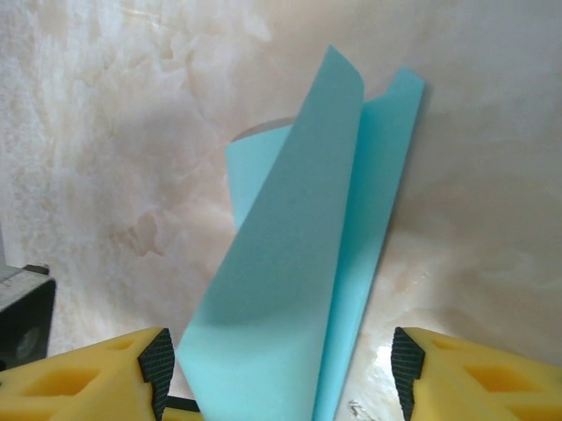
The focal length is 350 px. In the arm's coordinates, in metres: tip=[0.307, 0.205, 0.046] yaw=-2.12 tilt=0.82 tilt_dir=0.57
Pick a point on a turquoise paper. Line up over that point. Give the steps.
Turquoise paper: at (389, 116)
Spot straight below the gripper: (349, 309)
Offset right in the picture ≈ 0.012 m
Offset up in the picture ≈ 0.063 m
Picture right, in the arm's axes = (cos(yaw), sin(yaw)) = (cos(-2.12), sin(-2.12)) = (-0.522, -0.853)
Picture up, in the arm's axes = (-sin(yaw), cos(yaw)) = (0.853, -0.522)
Move = offset right × picture right + offset up × picture up = 0.012 × (-0.522, -0.853) + 0.063 × (0.853, -0.522) = (0.047, -0.043) m
New position = tip + move = (0.307, 0.205) + (0.047, -0.043) = (0.354, 0.162) m
Distance to move = √(0.047² + (-0.043)²) = 0.064 m
Lined up before the move (within 0.02 m)? 0.064 ≥ 0.02, so no
